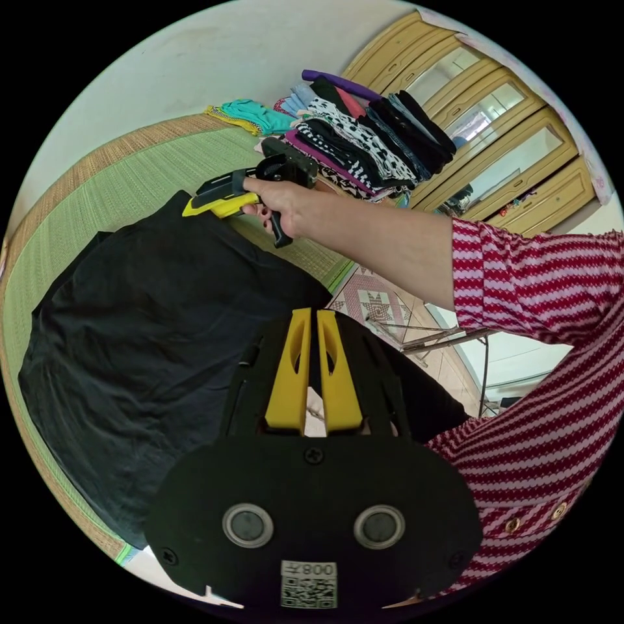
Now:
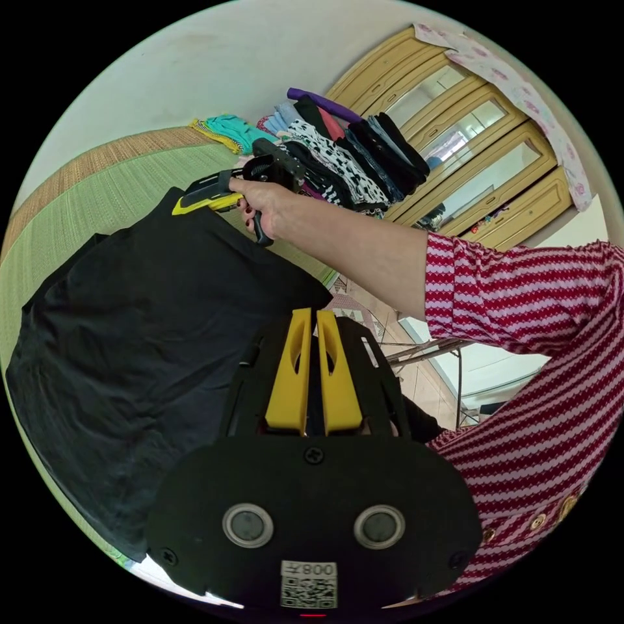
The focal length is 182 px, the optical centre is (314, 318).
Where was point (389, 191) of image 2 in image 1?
[416, 169]
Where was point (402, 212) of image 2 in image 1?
[429, 191]
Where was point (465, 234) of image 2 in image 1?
[494, 217]
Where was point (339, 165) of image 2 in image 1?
[364, 140]
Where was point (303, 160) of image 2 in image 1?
[326, 136]
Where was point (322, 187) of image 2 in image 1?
[348, 163]
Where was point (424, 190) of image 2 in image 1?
[451, 169]
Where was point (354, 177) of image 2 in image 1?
[381, 152]
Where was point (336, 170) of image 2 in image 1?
[361, 145]
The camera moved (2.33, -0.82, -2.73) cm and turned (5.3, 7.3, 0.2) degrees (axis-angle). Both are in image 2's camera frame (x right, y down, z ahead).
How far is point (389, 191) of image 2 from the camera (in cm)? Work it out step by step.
Match in image 1: (416, 169)
Lens distortion: too large to triangulate
Depth by eye ≈ 113.1 cm
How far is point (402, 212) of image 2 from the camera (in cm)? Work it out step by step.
Match in image 1: (429, 191)
Lens distortion: too large to triangulate
Depth by eye ≈ 192.3 cm
